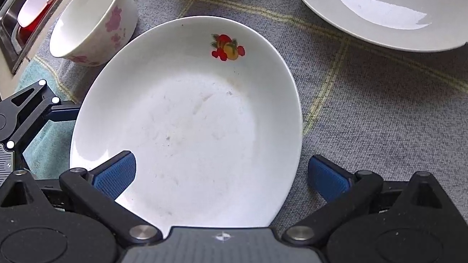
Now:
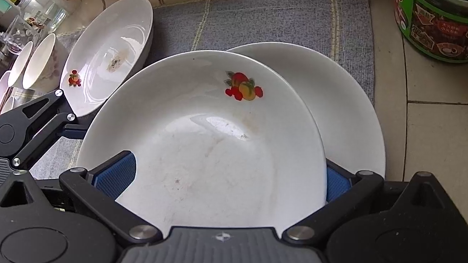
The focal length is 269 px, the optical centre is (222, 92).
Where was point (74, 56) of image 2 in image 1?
out of view
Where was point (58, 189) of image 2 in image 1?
on the gripper
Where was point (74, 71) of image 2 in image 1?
out of view
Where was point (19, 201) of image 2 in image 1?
on the gripper
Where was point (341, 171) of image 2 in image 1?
on the gripper
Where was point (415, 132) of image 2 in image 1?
out of view
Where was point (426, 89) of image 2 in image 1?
out of view
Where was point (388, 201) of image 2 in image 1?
on the gripper
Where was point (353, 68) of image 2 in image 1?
out of view
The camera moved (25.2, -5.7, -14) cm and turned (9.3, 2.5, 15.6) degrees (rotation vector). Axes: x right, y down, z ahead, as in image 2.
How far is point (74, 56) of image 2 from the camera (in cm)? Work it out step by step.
Match in image 1: out of view, so can't triangulate
Depth ~ 36.4 cm
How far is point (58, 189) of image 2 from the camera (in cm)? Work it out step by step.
Match in image 1: it moves with the camera, so can't triangulate
Depth ~ 8.2 cm
